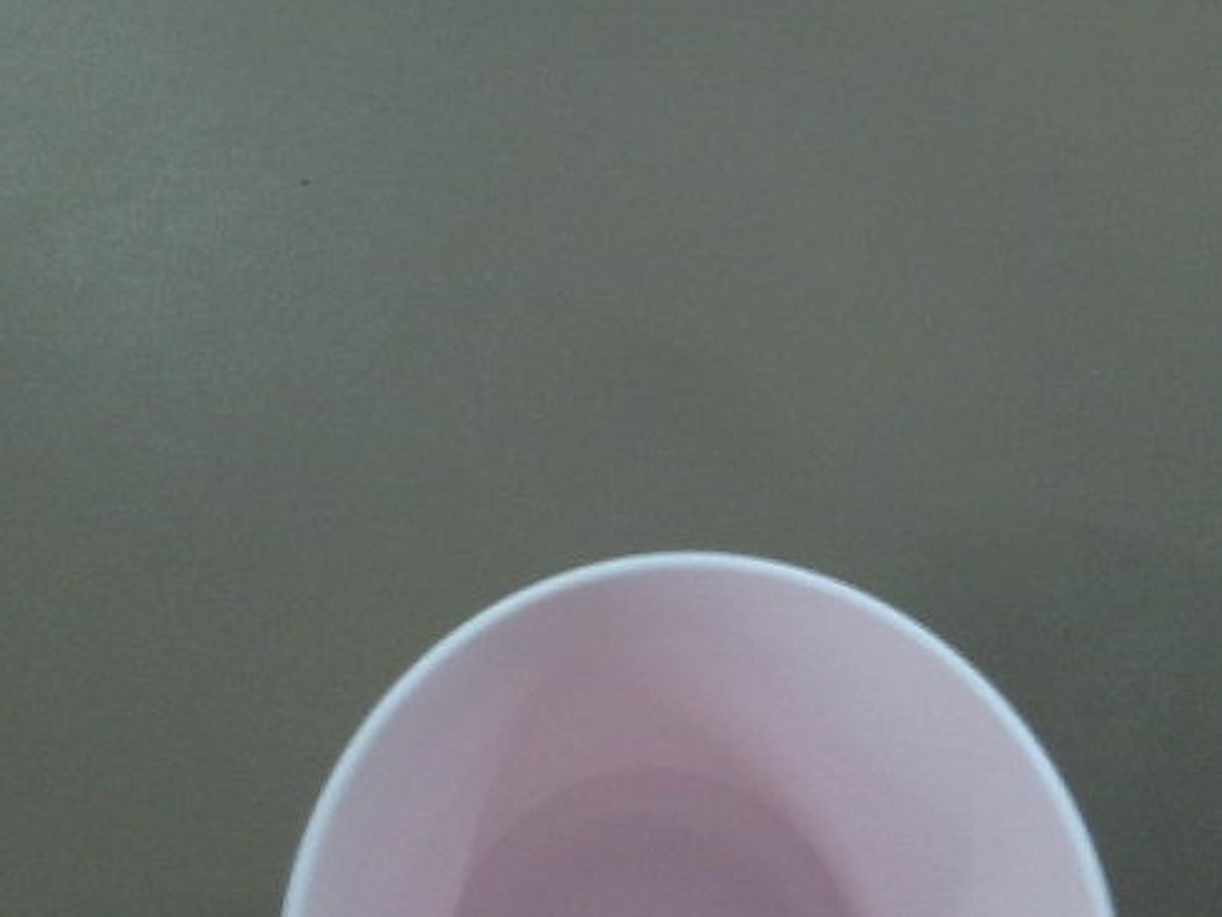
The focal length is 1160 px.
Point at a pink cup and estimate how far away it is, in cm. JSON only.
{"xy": [689, 828], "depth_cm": 18.5}
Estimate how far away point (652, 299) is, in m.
0.236
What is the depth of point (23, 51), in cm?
25.1
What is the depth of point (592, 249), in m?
0.240
